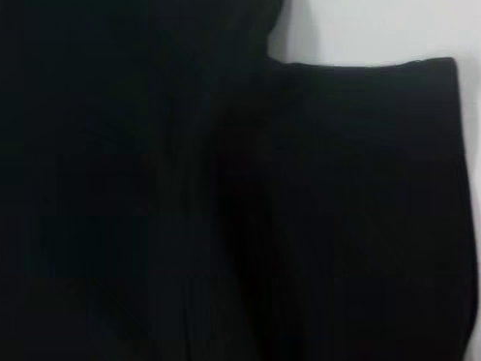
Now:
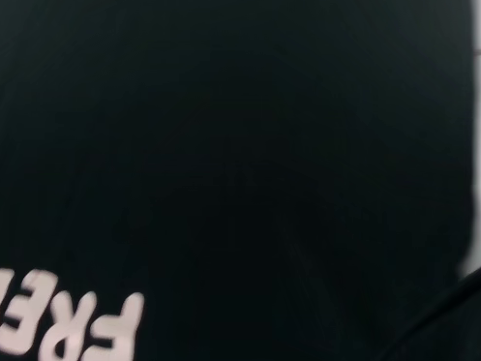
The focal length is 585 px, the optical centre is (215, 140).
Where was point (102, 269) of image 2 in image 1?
out of view
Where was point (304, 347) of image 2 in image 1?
[131, 162]
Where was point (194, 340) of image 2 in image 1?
[23, 182]
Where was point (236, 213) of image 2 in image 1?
[55, 44]
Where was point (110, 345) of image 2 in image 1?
out of view
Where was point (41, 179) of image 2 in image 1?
out of view
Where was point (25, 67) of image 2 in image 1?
out of view
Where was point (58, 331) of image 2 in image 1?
out of view
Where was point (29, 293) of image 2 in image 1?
out of view
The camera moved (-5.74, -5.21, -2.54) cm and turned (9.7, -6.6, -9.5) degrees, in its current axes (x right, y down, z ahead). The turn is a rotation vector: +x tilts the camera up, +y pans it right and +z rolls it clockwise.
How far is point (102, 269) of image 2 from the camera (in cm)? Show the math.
Same point in image 1: out of view, so can't triangulate
Depth: about 38.3 cm
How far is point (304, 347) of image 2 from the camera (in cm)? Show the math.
Same point in image 1: (131, 162)
Lens distortion: small
With the camera's turn undone = (131, 162) rotated by (-9.7, 6.6, 9.5) degrees = (187, 253)
Disparity in x = 187 - 304 = -117 px
Pixels from centre = 187 - 215 = -28 px
Depth = (focal length * move right - pixels from centre * move ahead) / disparity = (585 * (-5.74) - (-28) * (-2.54)) / (-117) = (-3357.9 - 71.12) / (-117) = -3429.02 / (-117) = 29.3 cm
